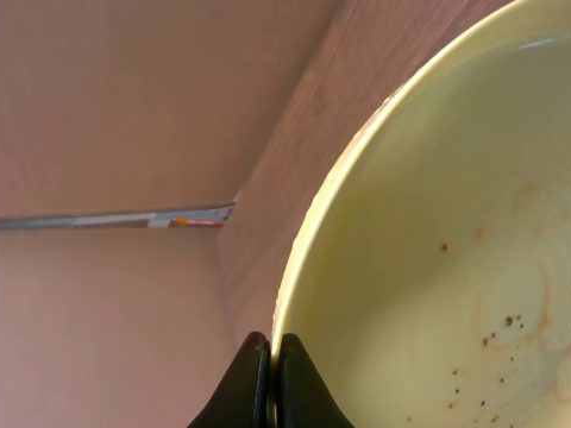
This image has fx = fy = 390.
Looking through the camera, the spot at pixel 198,351 is about 76.1 cm away.
Looking through the camera, the spot at pixel 110,371 is about 68.7 cm away.
Looking through the camera, the coloured strip at 177,216 is about 89.1 cm away.
